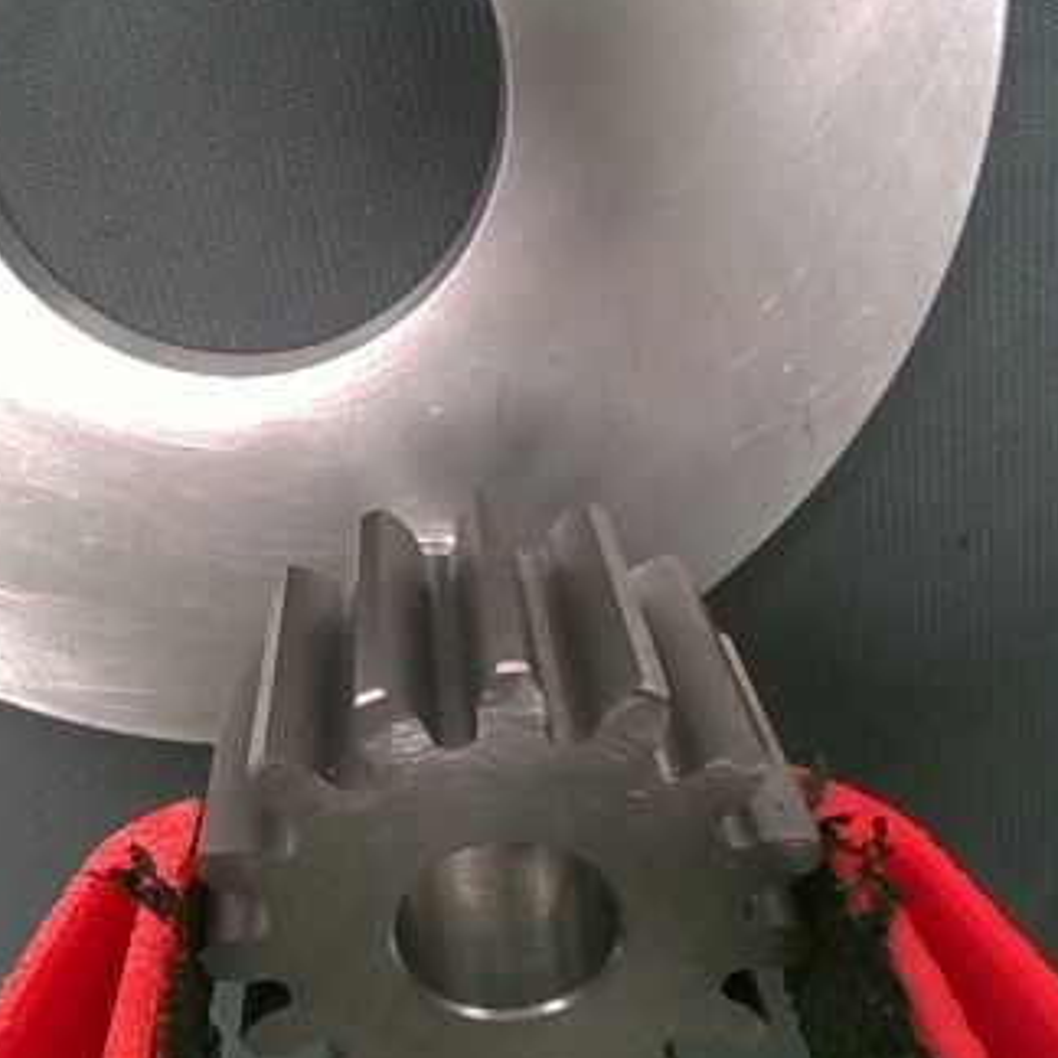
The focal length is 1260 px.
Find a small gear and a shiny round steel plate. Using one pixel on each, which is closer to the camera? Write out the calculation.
Small gear: at (478, 893), depth ≈ 9.0 cm
Shiny round steel plate: at (50, 504), depth ≈ 12.8 cm
Compare the depths: 9.0 < 12.8
Closer: small gear
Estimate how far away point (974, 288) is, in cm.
12.5
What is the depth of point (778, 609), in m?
0.141
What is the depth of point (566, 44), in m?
0.109
